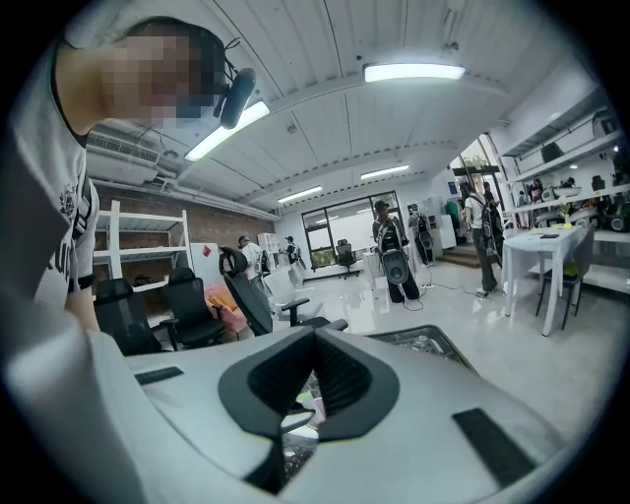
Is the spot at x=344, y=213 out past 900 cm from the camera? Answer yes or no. No.
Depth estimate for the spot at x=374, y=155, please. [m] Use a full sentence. From where the picture was taken, the spot at x=374, y=155 is about 2.474 m away.
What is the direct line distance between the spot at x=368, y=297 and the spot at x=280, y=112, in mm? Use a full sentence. The segment joining the spot at x=368, y=297 and the spot at x=280, y=112 has a length of 2885 mm.
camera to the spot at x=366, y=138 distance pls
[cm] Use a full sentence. The estimated depth of the spot at x=366, y=138 from the camera is 202.3 cm.
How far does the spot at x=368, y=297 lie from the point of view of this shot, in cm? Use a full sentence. In camera coordinates, the spot at x=368, y=297 has a depth of 234.3 cm.
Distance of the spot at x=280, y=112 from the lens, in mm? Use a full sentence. The camera is separated from the spot at x=280, y=112 by 1304 mm.
